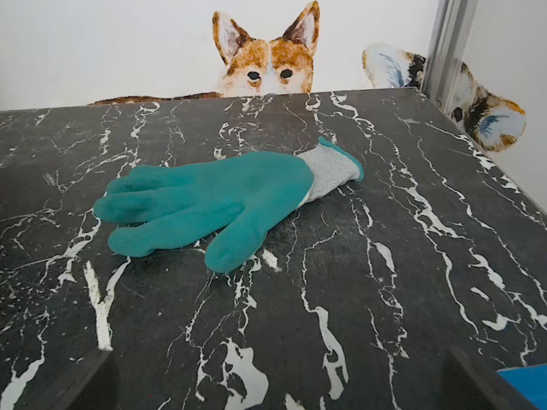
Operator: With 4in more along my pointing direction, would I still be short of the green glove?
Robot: yes
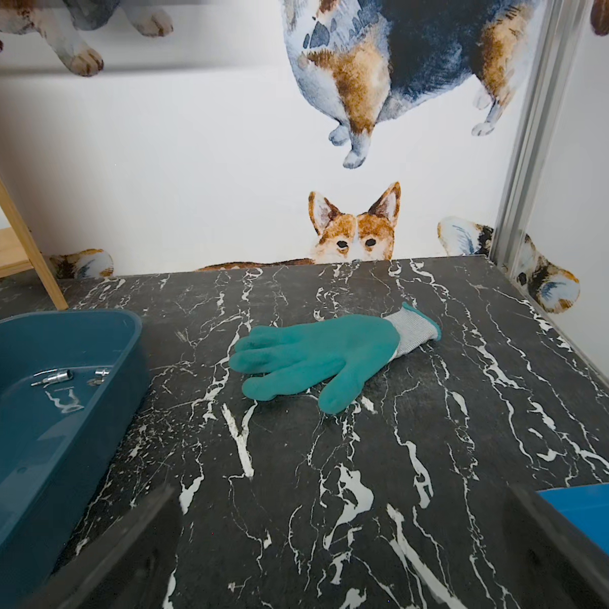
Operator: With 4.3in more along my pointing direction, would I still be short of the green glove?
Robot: yes
